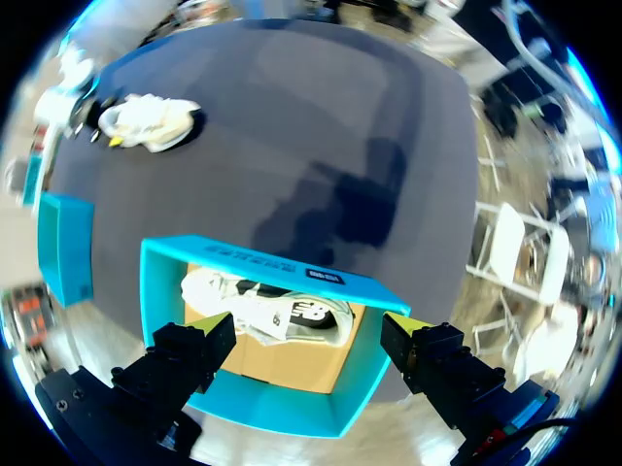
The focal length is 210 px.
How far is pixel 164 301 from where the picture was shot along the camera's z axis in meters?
0.28

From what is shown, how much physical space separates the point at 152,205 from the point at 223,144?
0.682 ft

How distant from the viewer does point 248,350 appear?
367 mm

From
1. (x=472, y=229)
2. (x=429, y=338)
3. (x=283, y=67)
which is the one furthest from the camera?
(x=472, y=229)

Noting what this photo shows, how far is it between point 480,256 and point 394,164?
141.4 centimetres

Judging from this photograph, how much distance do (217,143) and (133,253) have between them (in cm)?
32.5

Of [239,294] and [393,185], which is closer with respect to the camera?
[239,294]

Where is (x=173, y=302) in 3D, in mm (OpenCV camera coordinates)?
(-256, 122, 312)

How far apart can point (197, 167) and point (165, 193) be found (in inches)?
3.68

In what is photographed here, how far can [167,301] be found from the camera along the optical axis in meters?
0.29

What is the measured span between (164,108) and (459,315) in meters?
1.91

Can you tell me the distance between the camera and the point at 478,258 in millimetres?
1171

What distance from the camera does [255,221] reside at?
1.175ft

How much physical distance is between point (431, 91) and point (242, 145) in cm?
47.6

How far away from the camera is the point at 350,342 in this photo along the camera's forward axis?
372 millimetres

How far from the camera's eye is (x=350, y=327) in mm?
261

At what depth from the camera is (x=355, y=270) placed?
36.8 centimetres

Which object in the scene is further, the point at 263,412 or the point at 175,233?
the point at 175,233

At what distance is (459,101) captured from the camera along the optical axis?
0.35m

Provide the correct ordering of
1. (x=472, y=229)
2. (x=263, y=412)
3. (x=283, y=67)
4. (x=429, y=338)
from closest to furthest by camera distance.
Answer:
(x=429, y=338) → (x=263, y=412) → (x=283, y=67) → (x=472, y=229)

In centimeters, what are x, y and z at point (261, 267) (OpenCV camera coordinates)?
(-6.2, 3.9, 26.3)

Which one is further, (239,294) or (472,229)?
(472,229)

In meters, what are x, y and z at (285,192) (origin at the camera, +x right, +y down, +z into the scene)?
(-0.043, -0.080, 0.356)
